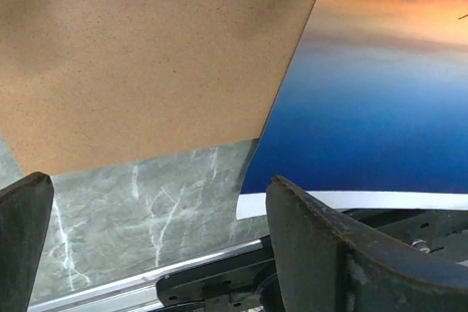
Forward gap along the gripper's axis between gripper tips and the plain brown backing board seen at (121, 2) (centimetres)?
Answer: approx. 5.7 centimeters
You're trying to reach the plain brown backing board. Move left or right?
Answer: left
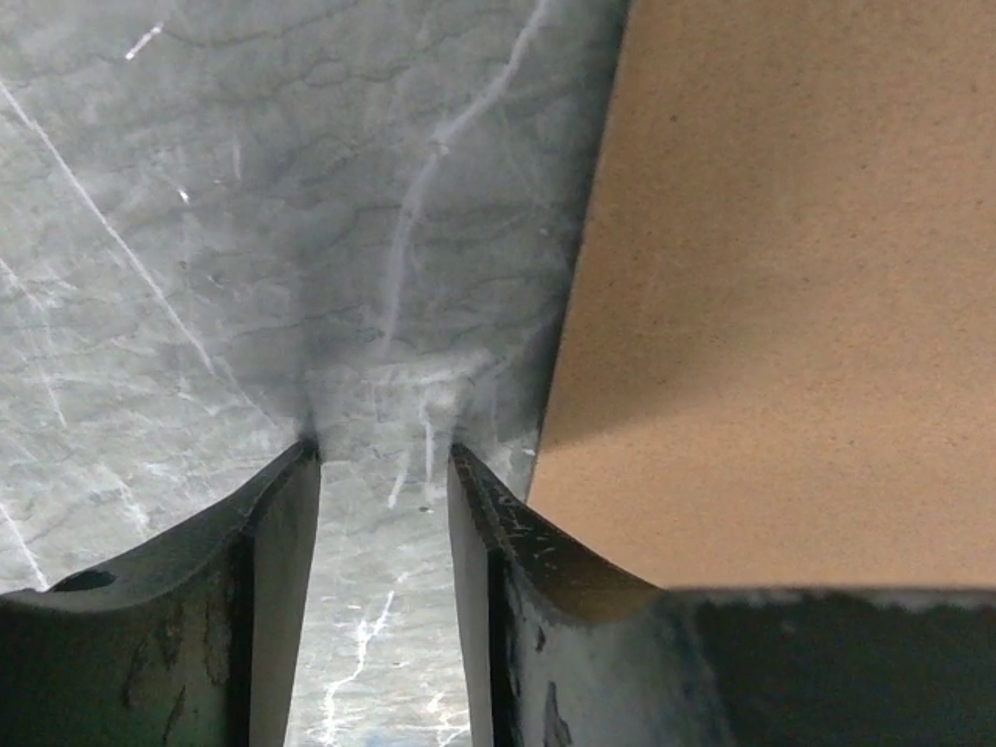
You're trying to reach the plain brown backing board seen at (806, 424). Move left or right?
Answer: right
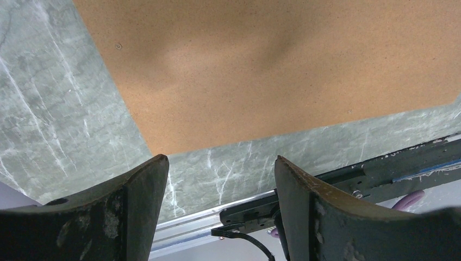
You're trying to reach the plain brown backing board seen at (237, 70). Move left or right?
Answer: right
